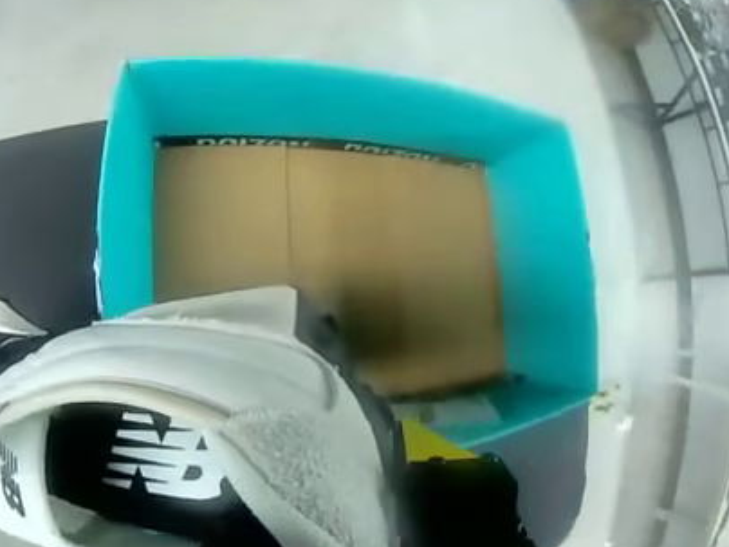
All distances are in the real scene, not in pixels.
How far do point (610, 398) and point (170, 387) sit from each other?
221.3 centimetres

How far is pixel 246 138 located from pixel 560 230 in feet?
1.084

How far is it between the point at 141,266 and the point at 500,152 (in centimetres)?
39.3

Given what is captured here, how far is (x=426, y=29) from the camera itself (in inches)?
56.24

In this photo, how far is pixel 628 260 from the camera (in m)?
1.816

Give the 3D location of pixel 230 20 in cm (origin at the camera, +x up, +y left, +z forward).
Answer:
(93.8, 50.5, 112.8)

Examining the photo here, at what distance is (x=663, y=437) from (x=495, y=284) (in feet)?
8.900

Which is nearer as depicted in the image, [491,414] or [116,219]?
[116,219]

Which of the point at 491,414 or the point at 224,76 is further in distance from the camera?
the point at 491,414

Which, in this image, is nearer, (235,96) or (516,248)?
(235,96)

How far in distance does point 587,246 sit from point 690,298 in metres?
2.644

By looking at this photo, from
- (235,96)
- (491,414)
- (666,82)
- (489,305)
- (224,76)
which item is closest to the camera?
(224,76)

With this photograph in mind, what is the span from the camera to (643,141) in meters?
2.065

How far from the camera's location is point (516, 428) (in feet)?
0.898

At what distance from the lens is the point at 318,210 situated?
0.386 meters

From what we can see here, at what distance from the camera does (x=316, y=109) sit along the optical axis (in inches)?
11.91

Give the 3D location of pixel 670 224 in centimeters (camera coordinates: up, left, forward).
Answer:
(36.9, -221.2, 209.7)

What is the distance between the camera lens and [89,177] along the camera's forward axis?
30.8 cm

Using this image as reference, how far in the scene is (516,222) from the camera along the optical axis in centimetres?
41.9

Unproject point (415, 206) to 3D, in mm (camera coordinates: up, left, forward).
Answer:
(75, -57, 424)

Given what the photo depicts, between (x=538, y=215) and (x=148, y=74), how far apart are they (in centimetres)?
39.1

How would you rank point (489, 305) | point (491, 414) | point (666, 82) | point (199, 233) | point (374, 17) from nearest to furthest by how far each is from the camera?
point (491, 414) → point (199, 233) → point (489, 305) → point (374, 17) → point (666, 82)

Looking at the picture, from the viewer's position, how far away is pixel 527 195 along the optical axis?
1.304ft
